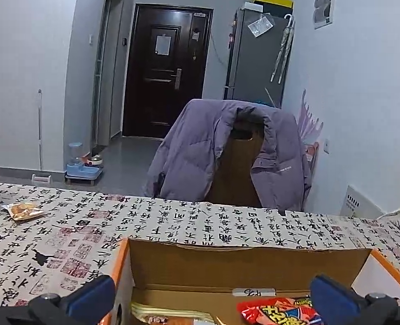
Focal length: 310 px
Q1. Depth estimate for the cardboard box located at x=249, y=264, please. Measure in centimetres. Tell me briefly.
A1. Estimated at 35 cm.

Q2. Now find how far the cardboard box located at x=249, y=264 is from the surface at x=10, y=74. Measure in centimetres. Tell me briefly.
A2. 283 cm or so.

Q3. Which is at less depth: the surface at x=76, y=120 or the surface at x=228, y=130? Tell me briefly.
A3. I'd say the surface at x=228, y=130.

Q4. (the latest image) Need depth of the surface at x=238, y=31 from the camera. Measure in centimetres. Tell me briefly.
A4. Close to 281 cm.

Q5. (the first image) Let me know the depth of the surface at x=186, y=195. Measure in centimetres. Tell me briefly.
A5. Around 116 cm.

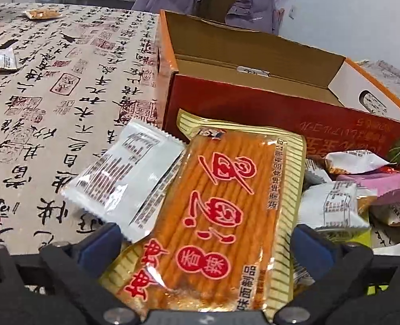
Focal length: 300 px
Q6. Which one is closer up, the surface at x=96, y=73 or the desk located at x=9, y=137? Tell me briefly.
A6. The closer one is the desk located at x=9, y=137.

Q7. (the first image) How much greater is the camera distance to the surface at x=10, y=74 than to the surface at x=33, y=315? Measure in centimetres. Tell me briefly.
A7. Roughly 225 cm farther from the camera.

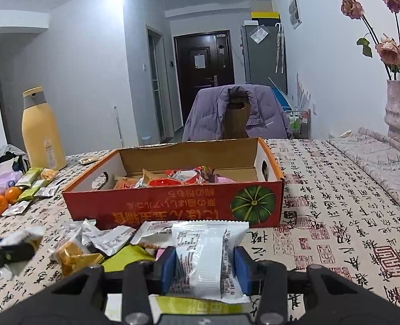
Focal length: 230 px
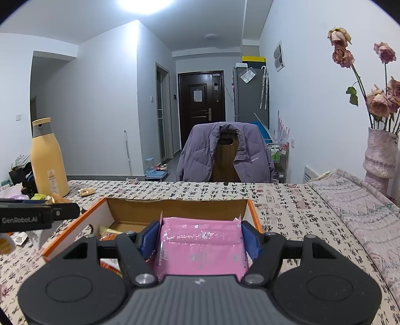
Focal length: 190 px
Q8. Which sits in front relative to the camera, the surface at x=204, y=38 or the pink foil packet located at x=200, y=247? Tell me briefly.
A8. The pink foil packet located at x=200, y=247, by the look of it.

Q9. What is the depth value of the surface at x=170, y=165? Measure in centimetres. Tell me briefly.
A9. The surface at x=170, y=165 sits about 356 cm away.

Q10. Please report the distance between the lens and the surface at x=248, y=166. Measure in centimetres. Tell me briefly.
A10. 110 cm or so.

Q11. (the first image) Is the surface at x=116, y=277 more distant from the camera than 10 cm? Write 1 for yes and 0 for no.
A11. 1

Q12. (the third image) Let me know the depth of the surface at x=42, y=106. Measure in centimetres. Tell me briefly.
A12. About 63 cm from the camera.

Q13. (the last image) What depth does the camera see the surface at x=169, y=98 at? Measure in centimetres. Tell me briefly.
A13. Approximately 386 cm.

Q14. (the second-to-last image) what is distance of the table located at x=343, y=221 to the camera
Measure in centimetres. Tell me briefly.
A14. The table located at x=343, y=221 sits about 28 cm away.

